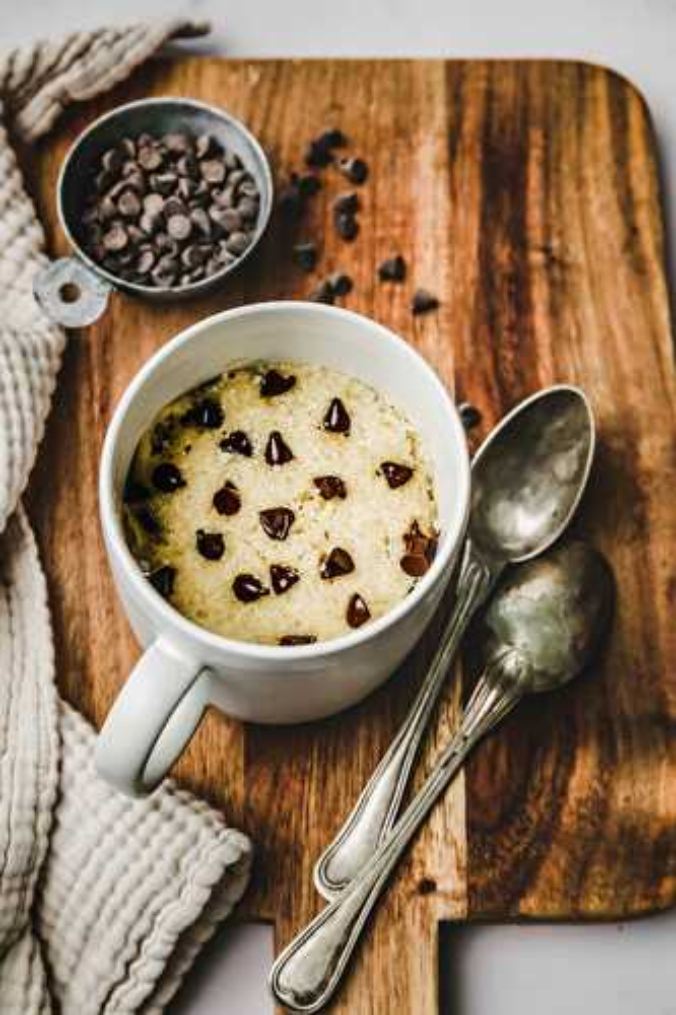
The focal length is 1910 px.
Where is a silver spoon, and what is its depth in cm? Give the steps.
Location: (498, 536)
Edge pixels: (327, 898), (571, 390)
Span in the image = √((571 - 327)² + (898 - 390)²) = 564 px
Real span ≈ 15.1 cm
Distance = focal length × real span / span in the image = 1910 × 15.1 / 564 = 51.1 cm
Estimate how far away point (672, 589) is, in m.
0.516
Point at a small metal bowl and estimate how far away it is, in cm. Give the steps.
Location: (130, 120)
Edge pixels: (45, 311), (218, 110)
Span in the image = √((218 - 45)² + (311 - 110)²) = 265 px
Real span ≈ 7.5 cm
Distance = focal length × real span / span in the image = 1910 × 7.5 / 265 = 54.1 cm
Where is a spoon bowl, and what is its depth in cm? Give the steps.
Location: (532, 474)
Edge pixels: (494, 557), (571, 388)
Span in the image = √((571 - 494)² + (557 - 388)²) = 186 px
Real span ≈ 5.0 cm
Distance = focal length × real span / span in the image = 1910 × 5.0 / 186 = 51.3 cm
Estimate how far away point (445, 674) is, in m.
0.498
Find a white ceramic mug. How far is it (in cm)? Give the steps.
Location: (246, 664)
Edge pixels: (149, 790), (352, 315)
Span in the image = √((352 - 149)² + (790 - 315)²) = 517 px
Real span ≈ 12.1 cm
Distance = focal length × real span / span in the image = 1910 × 12.1 / 517 = 44.7 cm
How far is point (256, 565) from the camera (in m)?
0.459
